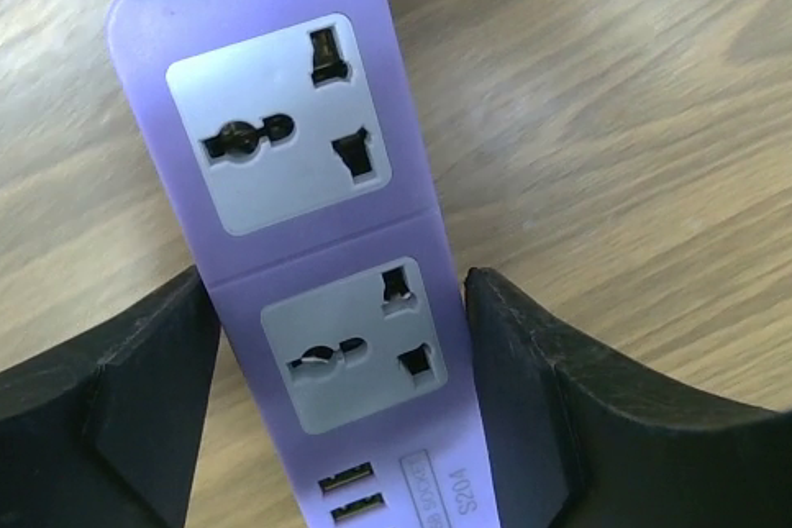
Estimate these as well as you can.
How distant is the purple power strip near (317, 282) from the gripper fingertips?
25 millimeters
